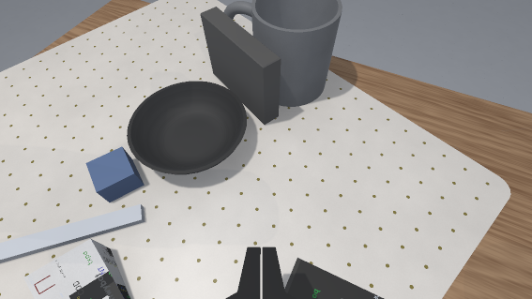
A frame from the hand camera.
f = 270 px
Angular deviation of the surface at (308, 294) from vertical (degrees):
81
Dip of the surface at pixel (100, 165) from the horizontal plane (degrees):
0
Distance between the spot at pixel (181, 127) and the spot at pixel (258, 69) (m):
0.09
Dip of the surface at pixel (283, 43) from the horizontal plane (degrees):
90
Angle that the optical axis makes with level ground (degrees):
56
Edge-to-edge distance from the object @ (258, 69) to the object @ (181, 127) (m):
0.01
